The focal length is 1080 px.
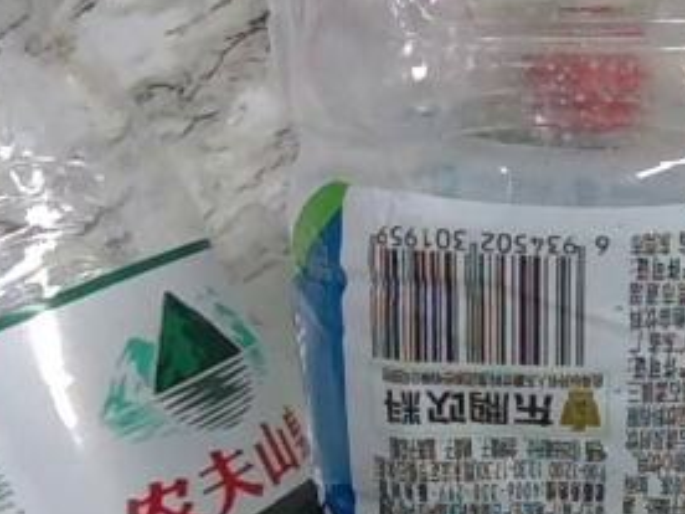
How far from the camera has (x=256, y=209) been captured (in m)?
0.283

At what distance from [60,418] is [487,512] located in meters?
0.120

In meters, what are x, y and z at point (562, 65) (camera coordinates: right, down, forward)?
(0.021, -0.018, 0.103)

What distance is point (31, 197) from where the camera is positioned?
0.727 feet

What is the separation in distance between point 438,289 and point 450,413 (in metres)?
0.013

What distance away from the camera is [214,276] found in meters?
0.219

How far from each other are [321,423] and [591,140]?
0.136 feet

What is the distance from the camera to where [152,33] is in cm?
28.1

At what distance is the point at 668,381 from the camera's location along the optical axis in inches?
4.12

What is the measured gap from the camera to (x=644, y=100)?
0.339 ft

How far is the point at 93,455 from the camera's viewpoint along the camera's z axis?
21.3cm

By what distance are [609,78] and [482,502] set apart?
45mm

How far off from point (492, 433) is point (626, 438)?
1.4cm

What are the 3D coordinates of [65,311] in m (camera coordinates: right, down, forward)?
(-0.048, 0.010, 0.212)

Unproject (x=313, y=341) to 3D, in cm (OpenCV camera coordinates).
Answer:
(-0.2, 0.9, 11.6)

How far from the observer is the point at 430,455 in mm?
110

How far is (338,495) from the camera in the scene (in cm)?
11.7
